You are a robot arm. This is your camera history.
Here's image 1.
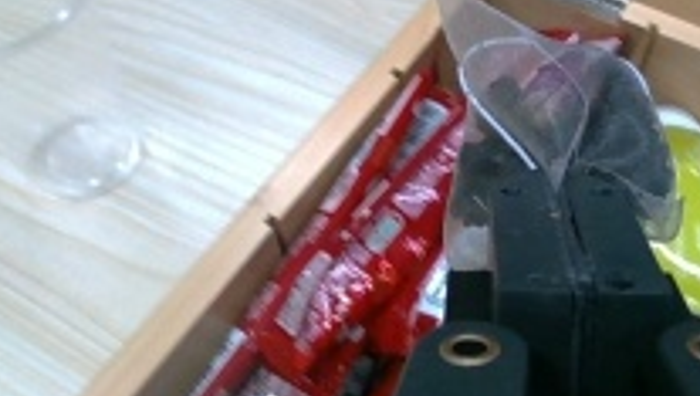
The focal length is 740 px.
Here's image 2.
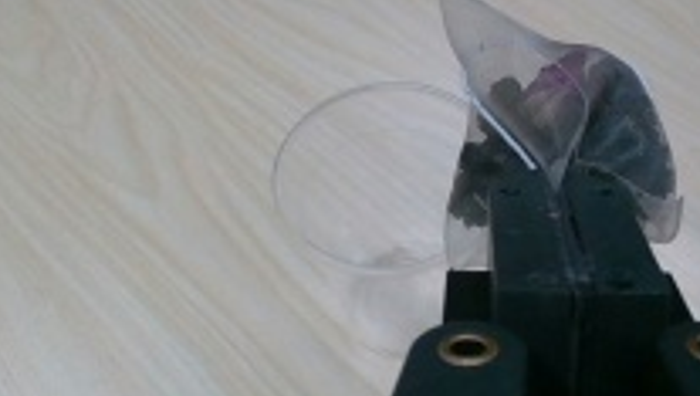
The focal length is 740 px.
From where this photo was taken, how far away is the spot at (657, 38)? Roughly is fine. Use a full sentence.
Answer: The camera sees the spot at (657, 38) at a depth of 36 cm.
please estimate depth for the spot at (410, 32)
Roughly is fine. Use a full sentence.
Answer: The distance between the lens and the spot at (410, 32) is 39 cm.
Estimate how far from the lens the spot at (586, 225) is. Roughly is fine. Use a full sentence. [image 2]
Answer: From the lens, the spot at (586, 225) is about 9 cm away.
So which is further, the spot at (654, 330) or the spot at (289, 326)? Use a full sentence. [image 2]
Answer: Out of the spot at (654, 330) and the spot at (289, 326), the one further from the camera is the spot at (289, 326).
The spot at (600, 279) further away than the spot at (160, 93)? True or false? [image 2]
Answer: False
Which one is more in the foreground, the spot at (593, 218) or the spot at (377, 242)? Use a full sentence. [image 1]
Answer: Out of the spot at (593, 218) and the spot at (377, 242), closest to the camera is the spot at (593, 218).
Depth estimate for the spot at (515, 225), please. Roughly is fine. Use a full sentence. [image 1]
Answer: In camera coordinates, the spot at (515, 225) has a depth of 9 cm.
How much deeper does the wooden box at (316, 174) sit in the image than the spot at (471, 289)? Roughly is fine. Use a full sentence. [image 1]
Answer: The range offset of the wooden box at (316, 174) beyond the spot at (471, 289) is 14 cm.
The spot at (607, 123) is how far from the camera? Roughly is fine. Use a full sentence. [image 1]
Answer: The spot at (607, 123) appears at a camera distance of 14 cm.
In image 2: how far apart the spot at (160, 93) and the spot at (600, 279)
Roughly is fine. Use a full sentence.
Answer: The direct distance between the spot at (160, 93) and the spot at (600, 279) works out to 33 cm.
